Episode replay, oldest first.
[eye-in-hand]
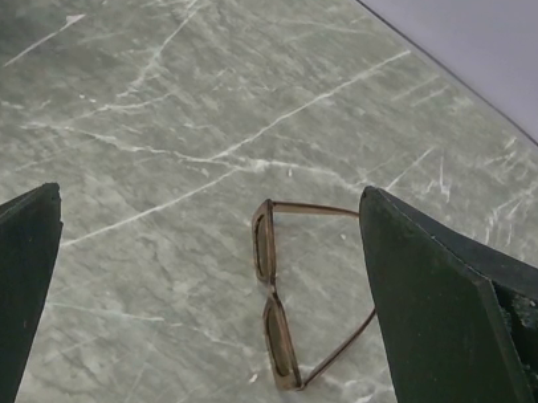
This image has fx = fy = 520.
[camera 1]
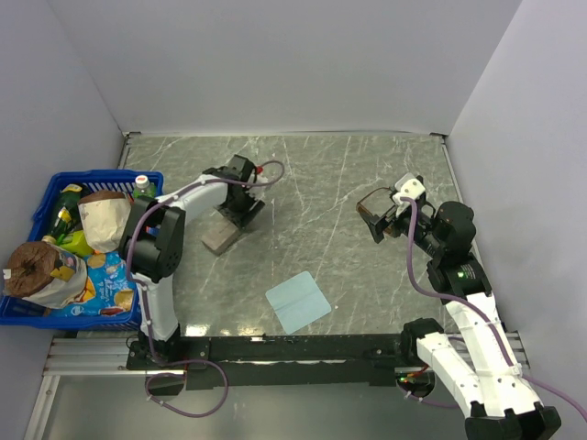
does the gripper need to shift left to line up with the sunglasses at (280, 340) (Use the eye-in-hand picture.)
no
